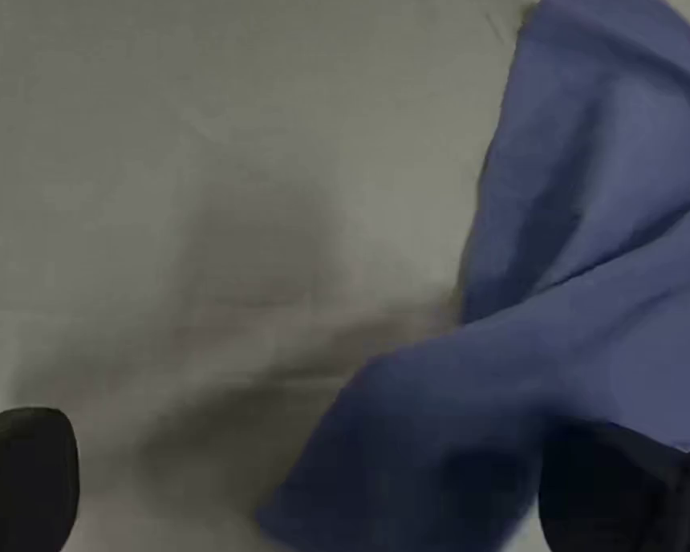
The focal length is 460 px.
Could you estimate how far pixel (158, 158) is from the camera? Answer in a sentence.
Pixel (158, 158) sits about 15.5 centimeters away.
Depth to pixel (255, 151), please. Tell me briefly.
16.3 centimeters from the camera.
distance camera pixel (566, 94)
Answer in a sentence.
I'd say 20.3 centimeters.
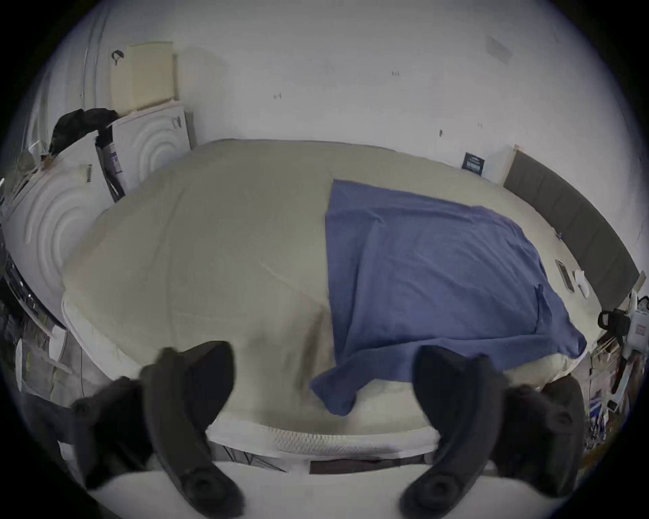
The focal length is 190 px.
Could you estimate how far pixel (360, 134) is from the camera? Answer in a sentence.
Pixel (360, 134) sits about 94.0 centimeters away.
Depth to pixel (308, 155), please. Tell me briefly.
68.0 centimeters from the camera.
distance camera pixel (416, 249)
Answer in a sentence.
I'd say 31.1 centimeters.
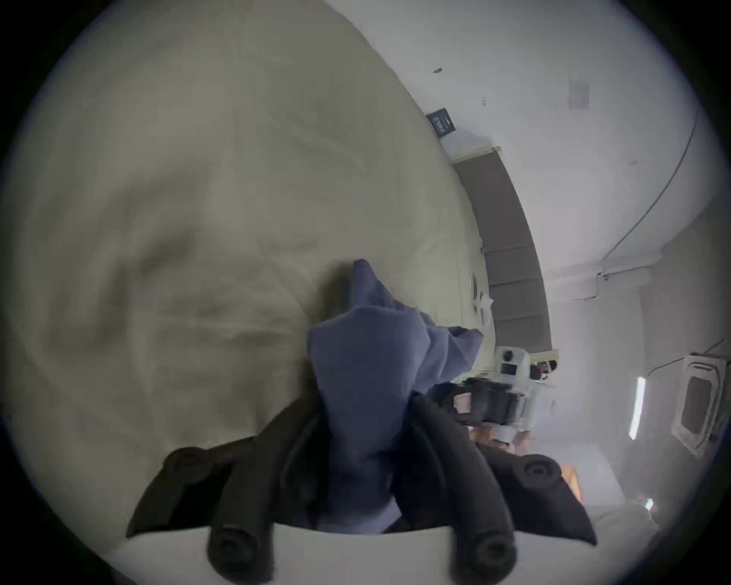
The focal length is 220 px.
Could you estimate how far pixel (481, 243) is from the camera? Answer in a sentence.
Pixel (481, 243) sits about 91.0 centimeters away.
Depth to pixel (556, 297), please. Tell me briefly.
298.0 centimeters from the camera.
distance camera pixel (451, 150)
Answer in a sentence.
I'd say 106.3 centimeters.
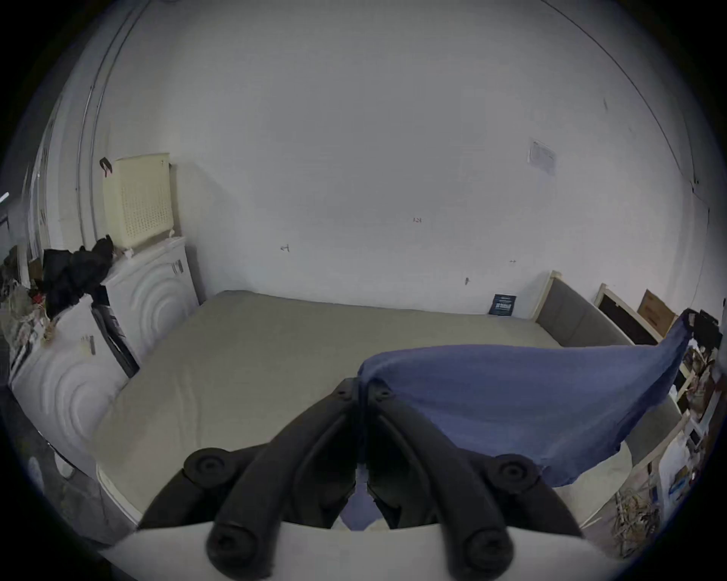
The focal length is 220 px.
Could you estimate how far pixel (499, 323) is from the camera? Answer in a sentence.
Pixel (499, 323) sits about 106.0 centimeters away.
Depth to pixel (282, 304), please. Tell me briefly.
105.0 centimeters from the camera.
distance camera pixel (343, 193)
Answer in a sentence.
I'd say 91.1 centimeters.
